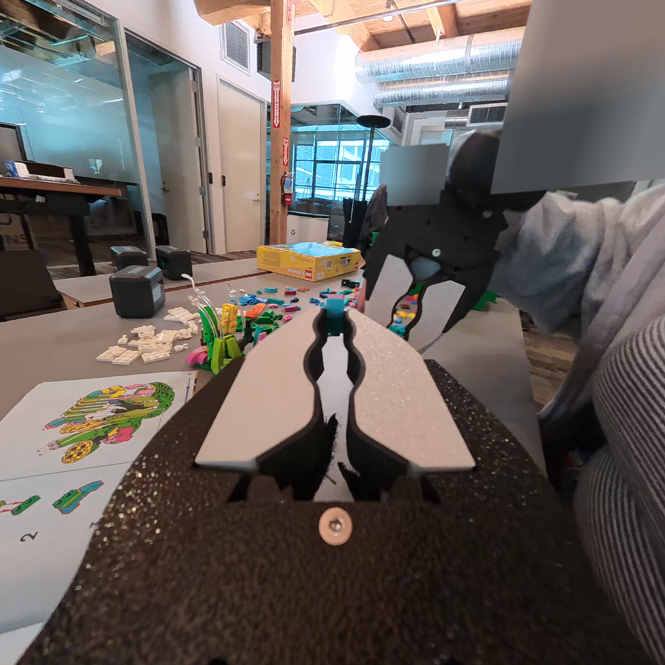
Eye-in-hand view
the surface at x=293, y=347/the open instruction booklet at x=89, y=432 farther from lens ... the open instruction booklet at x=89, y=432
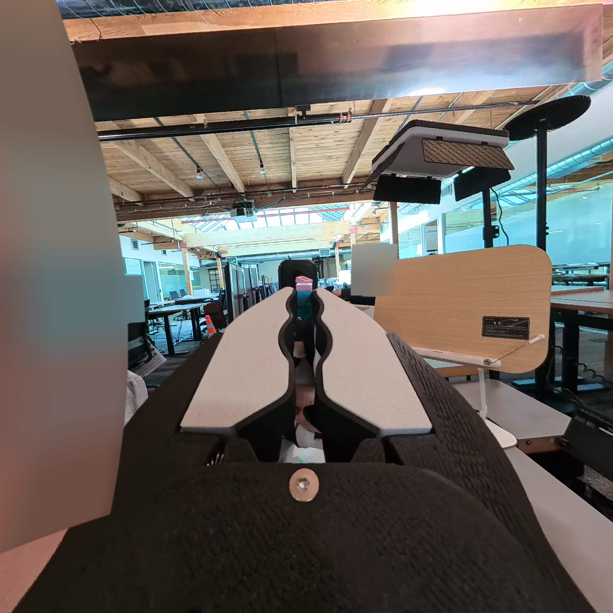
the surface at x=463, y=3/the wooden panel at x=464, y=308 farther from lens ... the surface at x=463, y=3
